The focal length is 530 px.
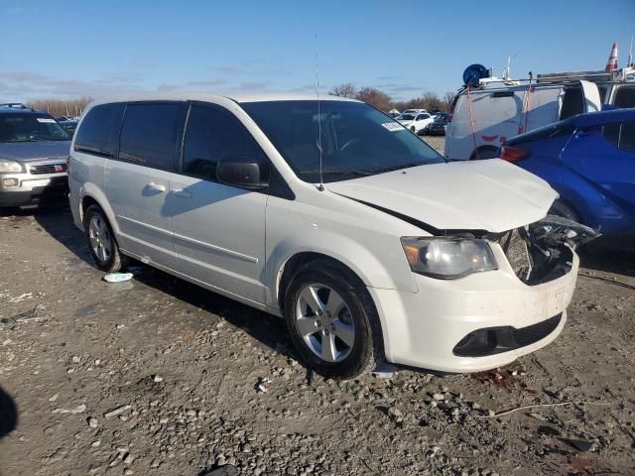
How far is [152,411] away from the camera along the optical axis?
10.1 ft

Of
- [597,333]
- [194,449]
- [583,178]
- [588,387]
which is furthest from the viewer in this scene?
[583,178]

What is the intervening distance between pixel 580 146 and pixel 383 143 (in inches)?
101

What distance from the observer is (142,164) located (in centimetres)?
467

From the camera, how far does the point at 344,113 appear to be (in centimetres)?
429

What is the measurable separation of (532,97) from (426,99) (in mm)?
56464

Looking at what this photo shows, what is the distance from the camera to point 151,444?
2.78m

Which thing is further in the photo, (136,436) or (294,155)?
(294,155)

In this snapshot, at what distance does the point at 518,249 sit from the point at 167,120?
2.96 m

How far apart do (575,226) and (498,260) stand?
98cm

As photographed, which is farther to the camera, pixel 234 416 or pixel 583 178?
pixel 583 178

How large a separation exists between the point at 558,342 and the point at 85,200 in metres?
4.74

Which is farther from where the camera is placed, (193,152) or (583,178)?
(583,178)

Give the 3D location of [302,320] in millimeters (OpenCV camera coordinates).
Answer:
(-98, 527, 3396)

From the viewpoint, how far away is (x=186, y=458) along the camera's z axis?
2.67 meters

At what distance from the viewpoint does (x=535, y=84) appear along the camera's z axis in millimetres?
9547

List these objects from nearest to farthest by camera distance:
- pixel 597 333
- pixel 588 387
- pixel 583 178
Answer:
1. pixel 588 387
2. pixel 597 333
3. pixel 583 178

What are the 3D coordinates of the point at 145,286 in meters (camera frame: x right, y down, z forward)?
(-1.68, 0.47, 5.21)

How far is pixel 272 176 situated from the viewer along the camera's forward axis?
3.47 m

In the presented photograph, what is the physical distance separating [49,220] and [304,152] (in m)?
6.46

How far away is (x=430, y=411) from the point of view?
3.04 meters

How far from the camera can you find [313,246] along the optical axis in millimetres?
3170

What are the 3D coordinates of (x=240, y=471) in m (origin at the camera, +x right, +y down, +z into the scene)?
(-0.37, 1.12, 2.56)
